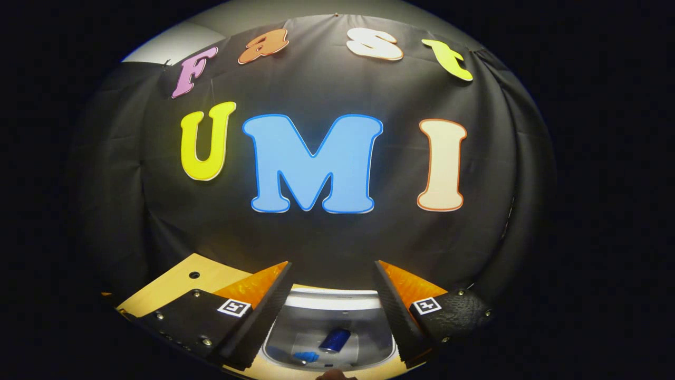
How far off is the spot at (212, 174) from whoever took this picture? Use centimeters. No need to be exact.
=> 44 centimeters.
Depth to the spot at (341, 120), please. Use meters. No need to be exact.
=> 0.38 meters.
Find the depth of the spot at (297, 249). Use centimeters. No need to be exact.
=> 48 centimeters.
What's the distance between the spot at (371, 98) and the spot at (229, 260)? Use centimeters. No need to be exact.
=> 79 centimeters.
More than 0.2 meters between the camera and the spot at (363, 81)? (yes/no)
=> Yes.
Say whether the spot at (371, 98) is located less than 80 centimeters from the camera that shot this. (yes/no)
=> Yes.
